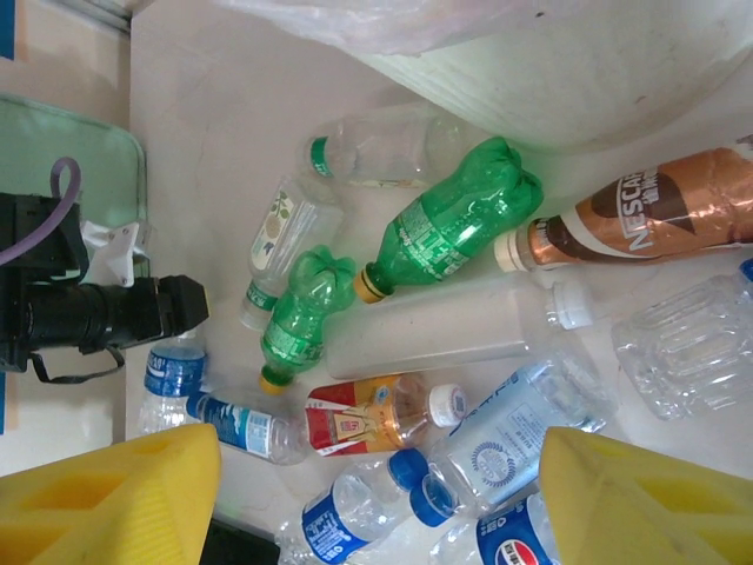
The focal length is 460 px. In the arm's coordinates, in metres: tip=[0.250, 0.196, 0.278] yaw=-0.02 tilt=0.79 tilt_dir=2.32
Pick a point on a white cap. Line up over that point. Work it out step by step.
White cap: at (448, 403)
Spot straight below the gripper: (606, 357)
Offset right in the image ≈ -0.098 m
Offset up in the image ≈ -0.035 m
Image right, in the arm's axes = (cos(yaw), sin(yaw)) = (cos(-0.02), sin(-0.02)) = (1.000, -0.020)
Image up, in the arm's axes = (-sin(yaw), cos(yaw)) = (0.020, 1.000)
Move = offset right × image right + offset up × image up = -0.098 × (1.000, -0.020) + (-0.035) × (0.020, 1.000) = (-0.099, -0.033) m
Goal = tip + move = (0.250, 0.196) + (-0.099, -0.033) = (0.151, 0.163) m
Length of the move = √((-0.099)² + (-0.033)²) = 0.104 m
Lined up before moving (within 0.02 m)? 0.104 ≥ 0.02, so no
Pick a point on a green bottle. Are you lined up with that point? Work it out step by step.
Green bottle: at (320, 281)
Spot straight below the gripper: (606, 357)
Offset right in the image ≈ -0.208 m
Offset up in the image ≈ 0.055 m
Image right, in the arm's axes = (cos(yaw), sin(yaw)) = (cos(-0.02), sin(-0.02)) = (1.000, -0.020)
Image up, in the arm's axes = (-sin(yaw), cos(yaw)) = (0.020, 1.000)
Move = offset right × image right + offset up × image up = -0.208 × (1.000, -0.020) + 0.055 × (0.020, 1.000) = (-0.207, 0.059) m
Goal = tip + move = (0.250, 0.196) + (-0.207, 0.059) = (0.043, 0.255) m
Length of the move = √((-0.207)² + 0.059²) = 0.215 m
Lined up (within 0.02 m)? 0.215 ≥ 0.02, so no
